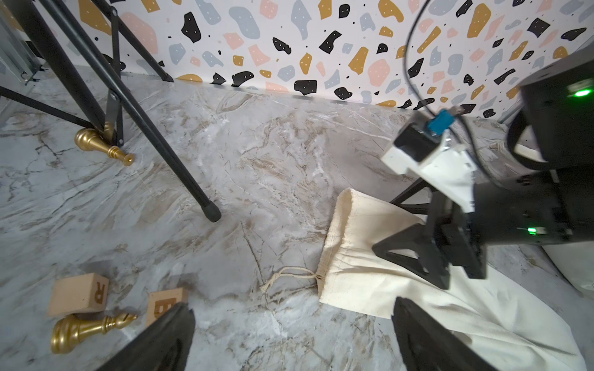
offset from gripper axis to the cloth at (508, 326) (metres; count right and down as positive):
(+0.26, +0.16)
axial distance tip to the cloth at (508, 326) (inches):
4
